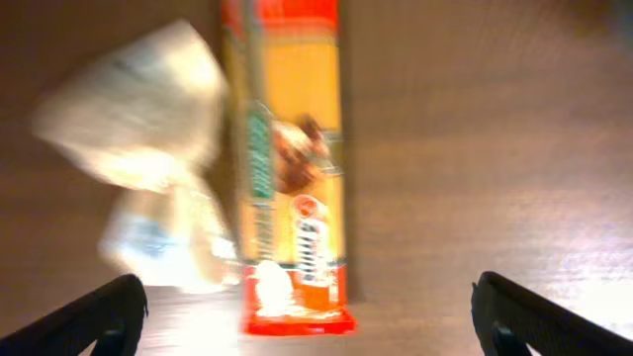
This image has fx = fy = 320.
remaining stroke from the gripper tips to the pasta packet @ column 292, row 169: 161 mm.
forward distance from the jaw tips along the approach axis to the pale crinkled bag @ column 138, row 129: 181 mm.
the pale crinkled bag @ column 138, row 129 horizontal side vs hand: Left.
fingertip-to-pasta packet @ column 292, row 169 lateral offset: 19 mm to the left.
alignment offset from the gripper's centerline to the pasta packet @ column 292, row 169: 19 mm to the left, 33 mm down.
